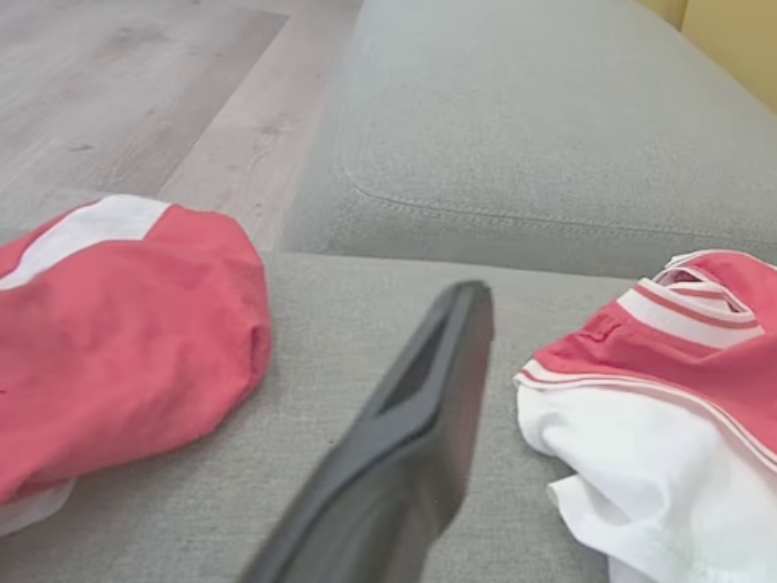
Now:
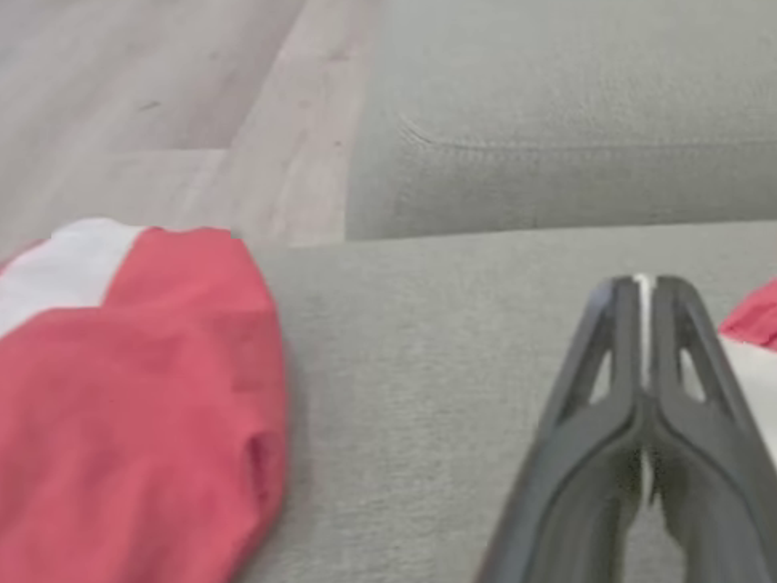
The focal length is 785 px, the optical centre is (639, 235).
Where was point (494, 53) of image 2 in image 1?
[429, 134]
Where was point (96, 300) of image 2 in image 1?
[142, 240]
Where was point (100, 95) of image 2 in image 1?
[33, 132]
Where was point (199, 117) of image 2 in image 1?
[129, 165]
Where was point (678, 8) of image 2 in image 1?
[582, 121]
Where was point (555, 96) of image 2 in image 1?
[474, 173]
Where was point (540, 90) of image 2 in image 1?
[463, 167]
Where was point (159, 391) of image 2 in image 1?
[188, 298]
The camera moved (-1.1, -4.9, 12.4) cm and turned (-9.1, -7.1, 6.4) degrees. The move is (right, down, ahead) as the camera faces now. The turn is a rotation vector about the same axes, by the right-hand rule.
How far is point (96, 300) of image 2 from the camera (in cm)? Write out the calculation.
Match in image 1: (142, 240)
Lens distortion: too large to triangulate
Estimated depth ~ 23.0 cm
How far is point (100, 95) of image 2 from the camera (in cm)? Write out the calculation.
Match in image 1: (33, 132)
Lens distortion: too large to triangulate
Estimated depth ~ 119.3 cm
